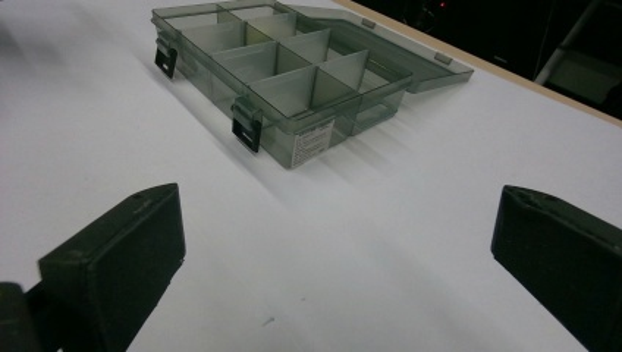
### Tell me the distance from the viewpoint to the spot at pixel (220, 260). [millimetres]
Estimated at 163 mm.

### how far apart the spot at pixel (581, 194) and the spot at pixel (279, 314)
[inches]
Straight line: 9.7 in.

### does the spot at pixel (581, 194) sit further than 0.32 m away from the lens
nope

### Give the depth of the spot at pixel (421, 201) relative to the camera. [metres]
Close to 0.212 m.

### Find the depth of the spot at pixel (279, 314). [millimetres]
Estimated at 148 mm.

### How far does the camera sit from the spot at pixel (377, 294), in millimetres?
It's about 162 mm away.

